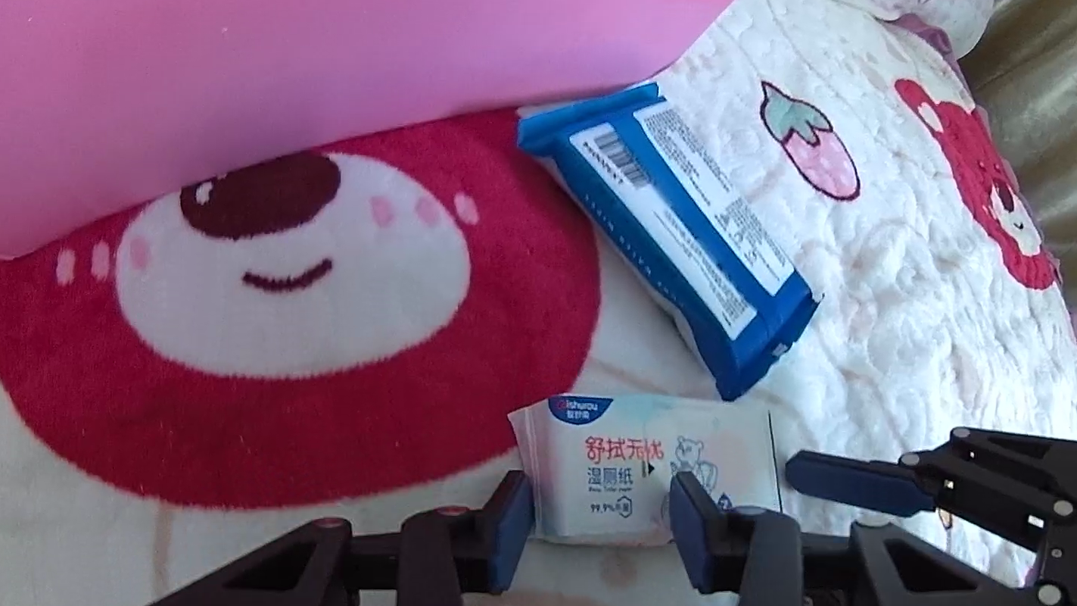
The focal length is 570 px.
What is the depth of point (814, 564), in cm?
9.0
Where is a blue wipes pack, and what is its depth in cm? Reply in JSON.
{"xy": [627, 157], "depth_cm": 19.7}
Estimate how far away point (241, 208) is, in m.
0.146
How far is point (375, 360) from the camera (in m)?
0.152
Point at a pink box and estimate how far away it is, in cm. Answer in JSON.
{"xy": [176, 37], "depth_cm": 8.6}
